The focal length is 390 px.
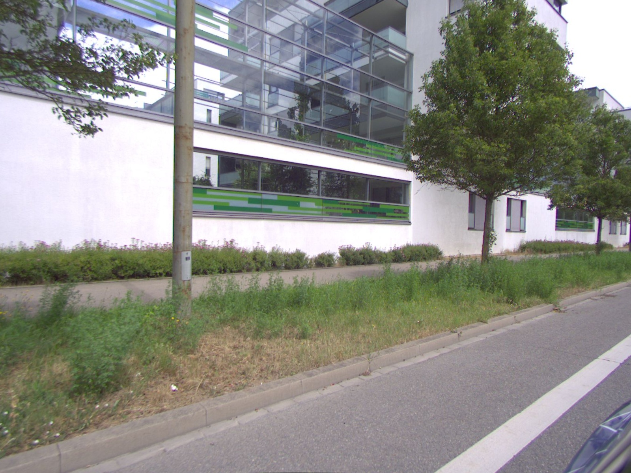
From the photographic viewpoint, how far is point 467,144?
904cm

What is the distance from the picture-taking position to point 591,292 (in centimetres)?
1017

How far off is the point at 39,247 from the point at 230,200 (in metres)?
5.82

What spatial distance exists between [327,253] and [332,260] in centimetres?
32

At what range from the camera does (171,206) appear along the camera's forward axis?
38.7 feet

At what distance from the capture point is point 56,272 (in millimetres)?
8573

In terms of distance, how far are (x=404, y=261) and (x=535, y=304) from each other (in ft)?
30.2

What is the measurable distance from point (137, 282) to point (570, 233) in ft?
128

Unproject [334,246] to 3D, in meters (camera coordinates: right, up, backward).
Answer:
(0.77, -0.39, -16.53)

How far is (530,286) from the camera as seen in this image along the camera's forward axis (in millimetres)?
9126

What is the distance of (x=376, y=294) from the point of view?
803cm

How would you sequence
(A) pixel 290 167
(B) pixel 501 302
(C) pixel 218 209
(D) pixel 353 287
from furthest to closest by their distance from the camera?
(A) pixel 290 167 → (C) pixel 218 209 → (B) pixel 501 302 → (D) pixel 353 287

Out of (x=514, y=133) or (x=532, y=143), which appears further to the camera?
(x=532, y=143)

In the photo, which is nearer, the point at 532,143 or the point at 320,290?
the point at 320,290

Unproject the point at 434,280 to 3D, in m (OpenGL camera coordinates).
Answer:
(3.06, -1.08, -10.24)

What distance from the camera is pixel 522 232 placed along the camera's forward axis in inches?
1168

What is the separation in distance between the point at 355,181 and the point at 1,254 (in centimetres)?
1419

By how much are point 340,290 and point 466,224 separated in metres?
18.2

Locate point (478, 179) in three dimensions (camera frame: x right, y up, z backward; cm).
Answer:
(387, 131, -951)

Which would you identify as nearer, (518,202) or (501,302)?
(501,302)

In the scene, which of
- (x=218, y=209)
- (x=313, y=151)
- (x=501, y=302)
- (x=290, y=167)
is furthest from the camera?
(x=290, y=167)

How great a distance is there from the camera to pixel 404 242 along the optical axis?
19823 mm

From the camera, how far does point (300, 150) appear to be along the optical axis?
15.1 m
